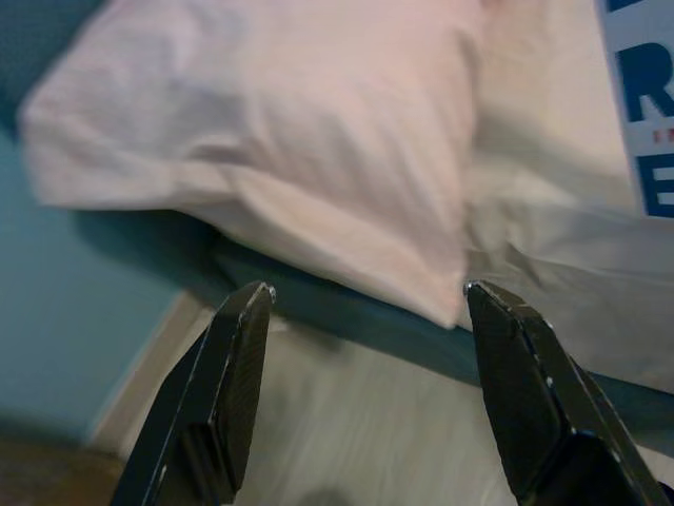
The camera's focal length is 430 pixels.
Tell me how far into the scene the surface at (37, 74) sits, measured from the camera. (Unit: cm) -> 39.4
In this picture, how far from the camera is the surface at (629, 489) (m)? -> 0.062
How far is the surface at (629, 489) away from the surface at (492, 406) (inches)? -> 1.3
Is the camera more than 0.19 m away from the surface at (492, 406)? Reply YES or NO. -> NO
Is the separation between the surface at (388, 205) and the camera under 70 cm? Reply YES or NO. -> YES
